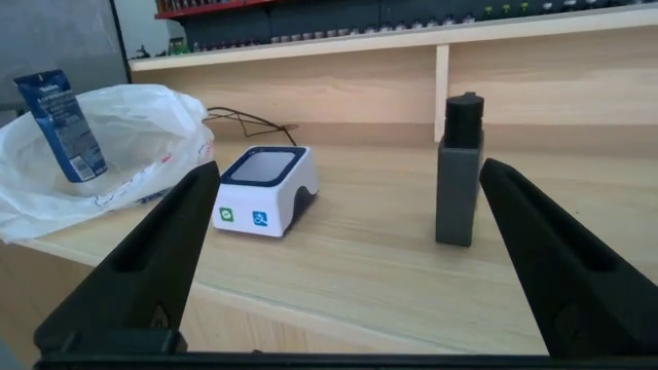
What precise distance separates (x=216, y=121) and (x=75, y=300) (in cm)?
86.3

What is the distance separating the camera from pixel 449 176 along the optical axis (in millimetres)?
298

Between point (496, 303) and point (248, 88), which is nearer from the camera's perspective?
point (496, 303)

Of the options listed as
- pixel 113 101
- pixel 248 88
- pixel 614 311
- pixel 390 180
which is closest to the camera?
pixel 614 311

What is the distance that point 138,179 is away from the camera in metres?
0.482

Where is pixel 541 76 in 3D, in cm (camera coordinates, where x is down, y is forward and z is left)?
(-17.8, 53.1, -34.3)

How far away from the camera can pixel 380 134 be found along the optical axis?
2.074ft

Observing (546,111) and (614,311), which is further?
(546,111)

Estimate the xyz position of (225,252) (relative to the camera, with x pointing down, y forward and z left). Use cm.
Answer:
(7.2, 37.2, 11.2)

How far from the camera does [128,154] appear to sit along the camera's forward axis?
25.60 inches

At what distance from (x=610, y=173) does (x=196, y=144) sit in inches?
22.52

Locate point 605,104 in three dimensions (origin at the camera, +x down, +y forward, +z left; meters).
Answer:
(-0.130, 0.516, -0.433)

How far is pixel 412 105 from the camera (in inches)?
25.68

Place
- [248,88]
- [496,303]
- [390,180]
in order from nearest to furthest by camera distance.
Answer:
[496,303] < [390,180] < [248,88]

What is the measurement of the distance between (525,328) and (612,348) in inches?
8.51

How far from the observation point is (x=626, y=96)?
1.641ft

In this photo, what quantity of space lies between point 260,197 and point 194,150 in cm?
22.9

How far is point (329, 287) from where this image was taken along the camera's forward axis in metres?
0.307

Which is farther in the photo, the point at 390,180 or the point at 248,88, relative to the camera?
the point at 248,88

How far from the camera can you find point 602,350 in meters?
0.067

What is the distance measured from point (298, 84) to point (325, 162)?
0.863ft

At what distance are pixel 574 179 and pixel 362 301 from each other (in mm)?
316

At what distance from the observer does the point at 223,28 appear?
2.100 metres
